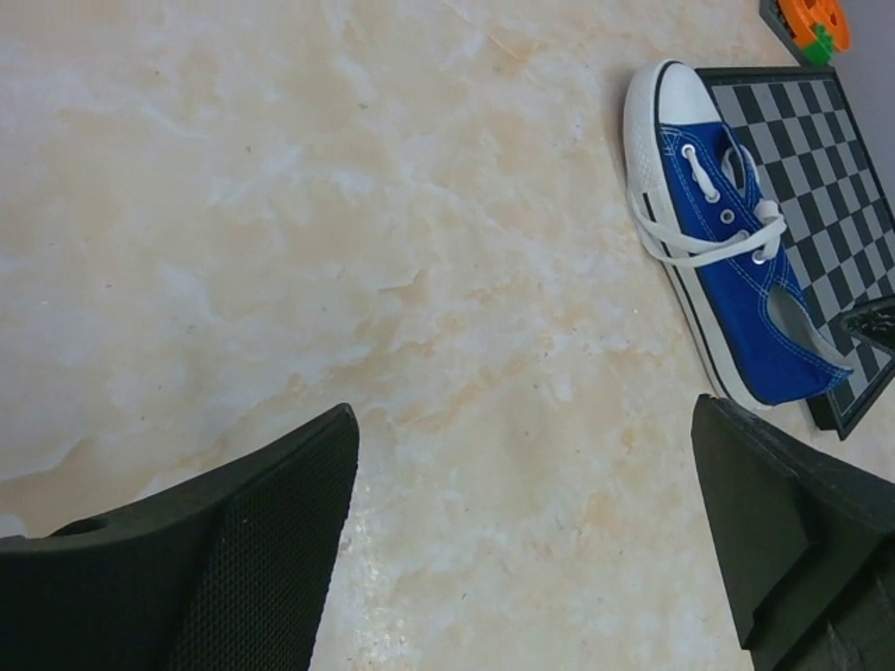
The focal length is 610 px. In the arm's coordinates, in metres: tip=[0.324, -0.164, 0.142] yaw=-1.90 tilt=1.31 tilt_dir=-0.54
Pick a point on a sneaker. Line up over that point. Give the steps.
Sneaker: at (709, 224)
Where the gripper would land: (337, 473)
Gap right in the picture ≈ 0.221 m
Gap up in the picture ≈ 0.180 m
Picture right, in the arm's axes = (cos(yaw), sin(yaw)) = (cos(-1.90), sin(-1.90)) = (-0.323, -0.946)
Picture up, in the arm's axes = (-sin(yaw), cos(yaw)) = (0.946, -0.323)
Move = gap right × picture right + gap up × picture up = 0.221 × (-0.323, -0.946) + 0.180 × (0.946, -0.323) = (0.099, -0.267) m
Goal = tip + move = (0.324, -0.164) + (0.099, -0.267) = (0.423, -0.431) m
Length of the move = √(0.099² + (-0.267)²) = 0.285 m
Lined up before the move (within 0.02 m)? 0.285 ≥ 0.02, so no
